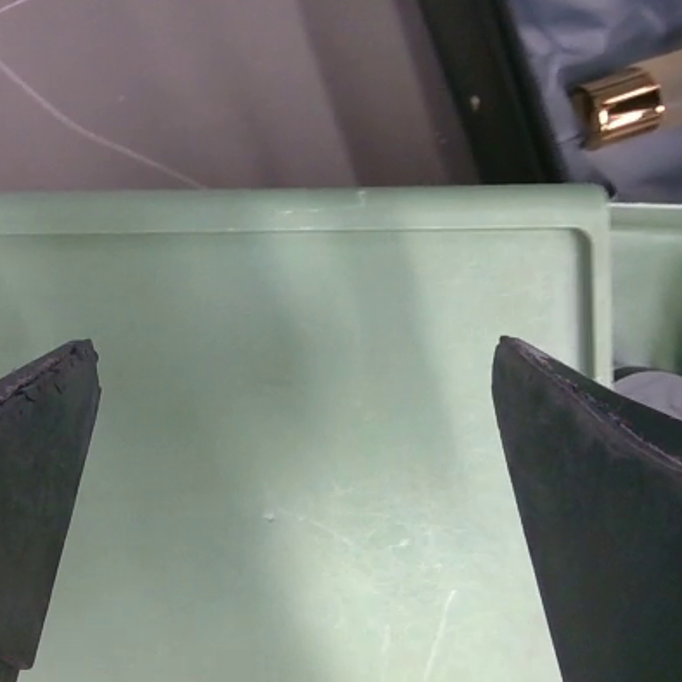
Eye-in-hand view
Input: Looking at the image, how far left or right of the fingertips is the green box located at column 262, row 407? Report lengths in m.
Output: 0.008 meters to the left
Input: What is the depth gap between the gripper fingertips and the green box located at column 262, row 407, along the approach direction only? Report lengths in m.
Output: 0.012 meters
